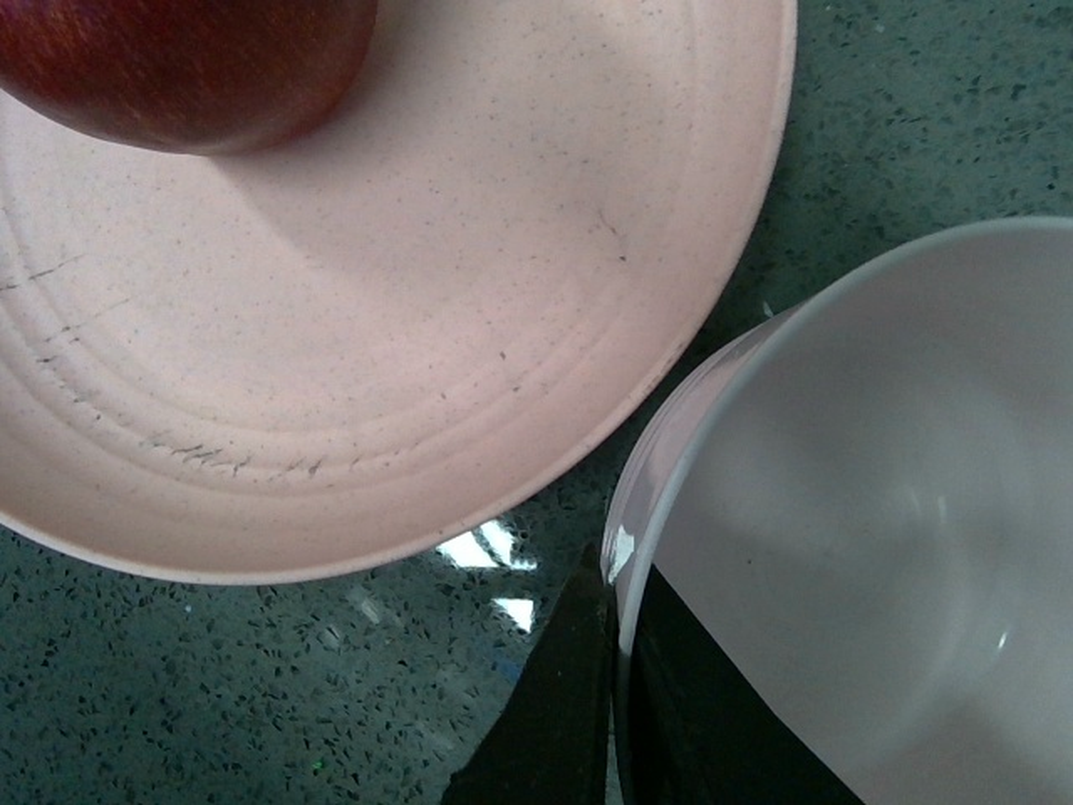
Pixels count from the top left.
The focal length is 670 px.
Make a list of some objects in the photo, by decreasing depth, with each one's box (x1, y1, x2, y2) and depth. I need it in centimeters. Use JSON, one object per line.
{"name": "pink plate", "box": [0, 0, 795, 584], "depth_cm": 16.1}
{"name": "red apple", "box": [0, 0, 377, 154], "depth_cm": 10.6}

